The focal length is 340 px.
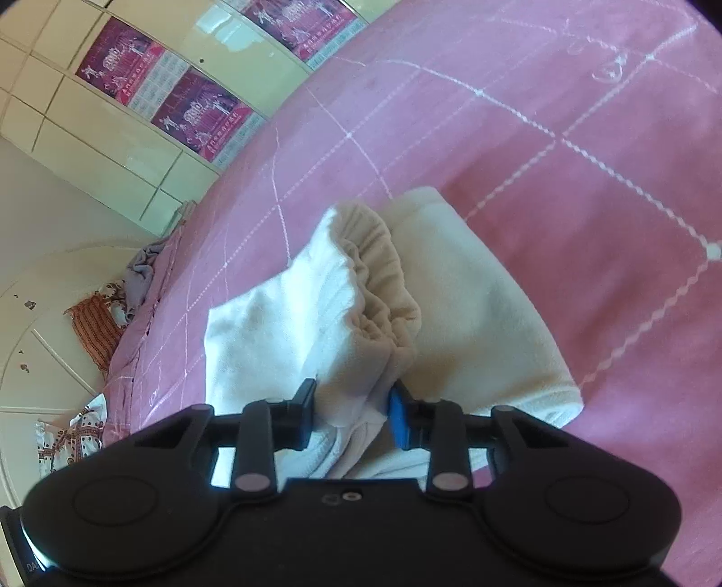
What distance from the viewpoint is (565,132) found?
192mm

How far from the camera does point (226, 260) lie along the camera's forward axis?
58.0cm

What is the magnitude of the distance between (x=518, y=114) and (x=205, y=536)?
1.086ft

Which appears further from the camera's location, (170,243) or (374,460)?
(170,243)

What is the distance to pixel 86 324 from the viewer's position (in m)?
1.01

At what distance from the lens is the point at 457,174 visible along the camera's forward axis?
258 millimetres

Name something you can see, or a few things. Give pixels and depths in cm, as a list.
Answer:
- striped orange pillow [93, 327]: 102.3 cm

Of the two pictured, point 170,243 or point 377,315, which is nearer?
point 377,315

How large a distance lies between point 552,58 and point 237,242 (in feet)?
1.86

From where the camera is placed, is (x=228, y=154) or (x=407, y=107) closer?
(x=407, y=107)

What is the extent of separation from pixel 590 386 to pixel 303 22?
186.6cm

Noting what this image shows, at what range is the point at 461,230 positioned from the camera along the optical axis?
0.20m

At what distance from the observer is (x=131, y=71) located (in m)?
1.12

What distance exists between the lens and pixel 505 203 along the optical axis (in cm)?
21.0

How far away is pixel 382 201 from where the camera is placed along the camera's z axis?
32.7cm

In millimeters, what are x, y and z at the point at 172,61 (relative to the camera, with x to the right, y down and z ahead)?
(-930, -1256, 1168)

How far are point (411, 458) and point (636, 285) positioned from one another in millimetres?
141

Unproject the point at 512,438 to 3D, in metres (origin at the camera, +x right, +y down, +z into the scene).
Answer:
(0.039, 0.032, 0.072)
